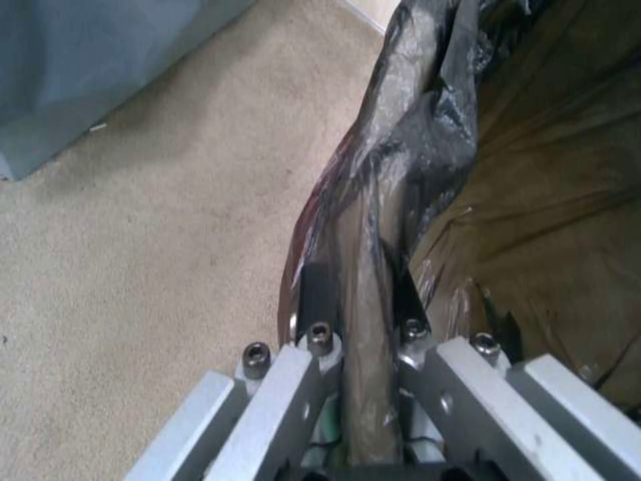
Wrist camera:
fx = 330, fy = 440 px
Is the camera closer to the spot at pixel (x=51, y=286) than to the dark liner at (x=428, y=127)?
No
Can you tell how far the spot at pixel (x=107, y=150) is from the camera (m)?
0.423 meters
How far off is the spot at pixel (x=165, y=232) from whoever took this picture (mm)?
403 millimeters
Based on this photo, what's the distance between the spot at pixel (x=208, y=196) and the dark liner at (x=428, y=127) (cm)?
37.9 centimeters
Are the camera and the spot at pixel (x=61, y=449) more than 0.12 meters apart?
Yes
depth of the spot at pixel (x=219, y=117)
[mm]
511 millimeters
